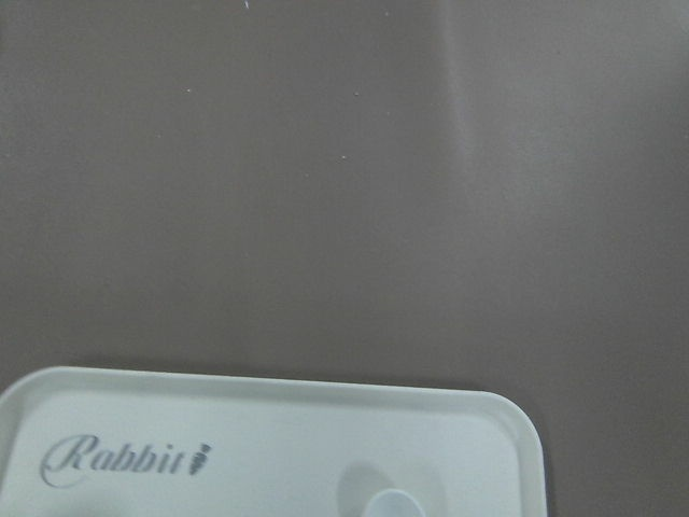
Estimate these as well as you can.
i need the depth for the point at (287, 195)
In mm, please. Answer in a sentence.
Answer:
The point at (287, 195) sits 343 millimeters from the camera.
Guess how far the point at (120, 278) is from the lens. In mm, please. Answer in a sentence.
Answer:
From the lens, the point at (120, 278) is about 309 millimeters away.
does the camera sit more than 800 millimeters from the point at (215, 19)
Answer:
no
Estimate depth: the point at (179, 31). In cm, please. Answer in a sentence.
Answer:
The distance between the lens and the point at (179, 31) is 38.2 centimeters.
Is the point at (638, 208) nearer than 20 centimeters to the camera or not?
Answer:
no
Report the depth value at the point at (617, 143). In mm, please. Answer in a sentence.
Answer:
The point at (617, 143) is at a depth of 393 millimeters.
